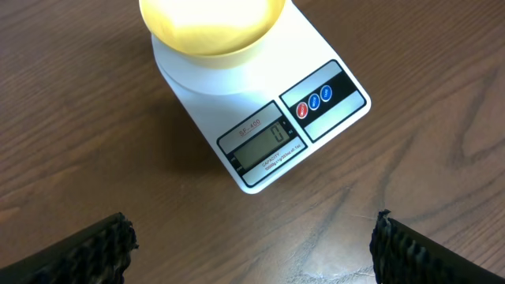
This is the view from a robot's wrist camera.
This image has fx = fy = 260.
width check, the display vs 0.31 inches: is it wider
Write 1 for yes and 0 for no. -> 1
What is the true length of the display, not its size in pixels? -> 2.0 inches.
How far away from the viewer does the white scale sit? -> 9.5 inches.
